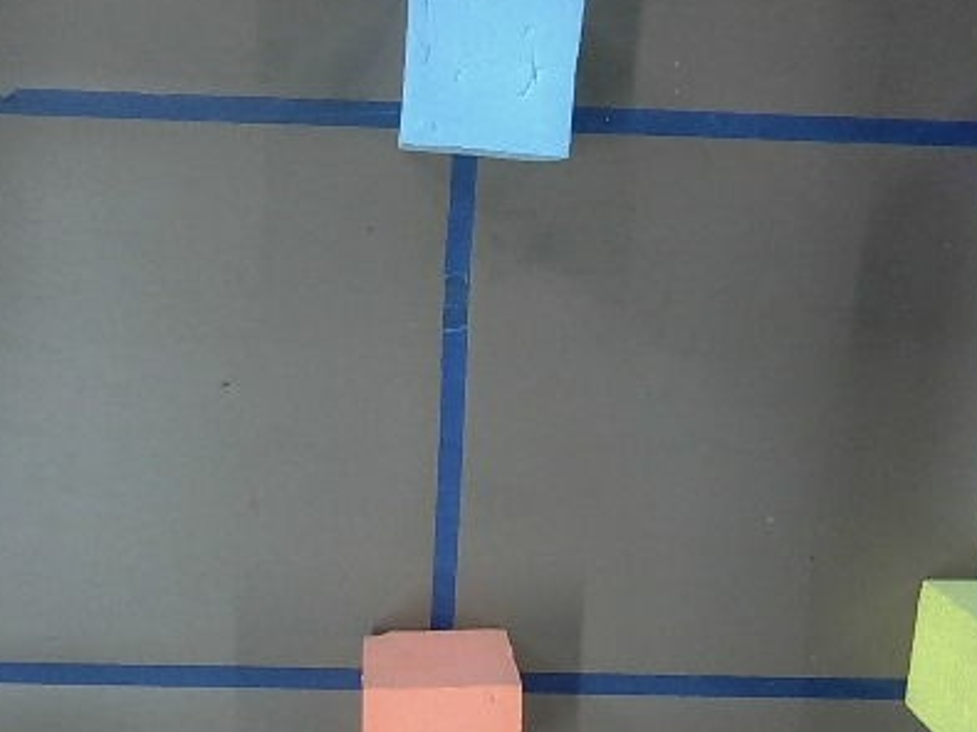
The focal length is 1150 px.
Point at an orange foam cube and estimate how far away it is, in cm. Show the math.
Pixel: (441, 728)
Opposite edges: (362, 728), (523, 728)
Size in pixels = 523 − 362 = 161 px
True size ≈ 6.1 cm
Distance from the camera = focal length × true size ÷ size in pixels = 1150 × 6.1 ÷ 161 = 43.6 cm
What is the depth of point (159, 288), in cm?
45.8
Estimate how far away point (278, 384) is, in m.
0.47
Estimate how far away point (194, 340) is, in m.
0.46
